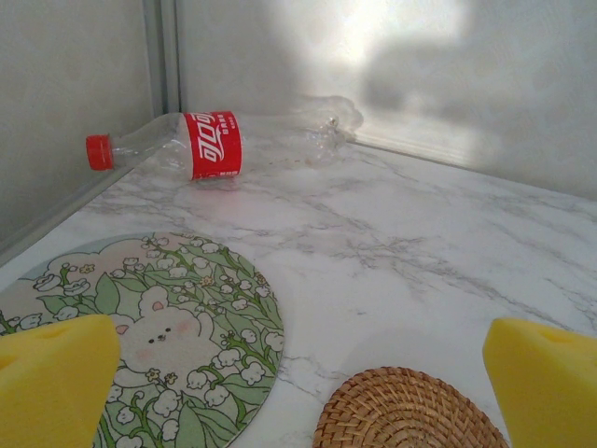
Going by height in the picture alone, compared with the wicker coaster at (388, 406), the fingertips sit higher.
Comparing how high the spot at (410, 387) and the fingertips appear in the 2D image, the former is lower.
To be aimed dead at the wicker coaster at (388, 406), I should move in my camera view down.
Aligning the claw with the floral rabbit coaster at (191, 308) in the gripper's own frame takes 7.2cm left and 9.3cm down.
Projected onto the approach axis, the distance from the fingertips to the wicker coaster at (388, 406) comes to 5.7cm.
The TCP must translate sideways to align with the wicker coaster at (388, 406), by 4.8cm right.
